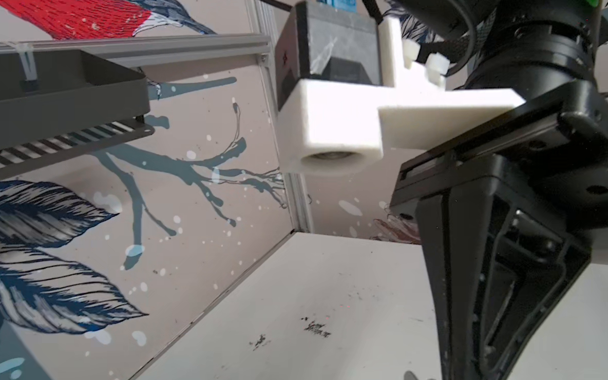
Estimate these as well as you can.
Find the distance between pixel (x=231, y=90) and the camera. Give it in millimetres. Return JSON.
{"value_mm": 759}
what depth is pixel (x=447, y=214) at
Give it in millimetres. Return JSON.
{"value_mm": 142}
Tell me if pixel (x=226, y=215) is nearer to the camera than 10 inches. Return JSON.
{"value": false}
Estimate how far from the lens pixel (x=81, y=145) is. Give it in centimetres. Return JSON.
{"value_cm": 37.9}
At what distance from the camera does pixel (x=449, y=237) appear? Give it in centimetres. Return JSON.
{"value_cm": 13.5}
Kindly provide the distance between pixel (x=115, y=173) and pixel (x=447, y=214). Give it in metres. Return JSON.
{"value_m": 0.551}
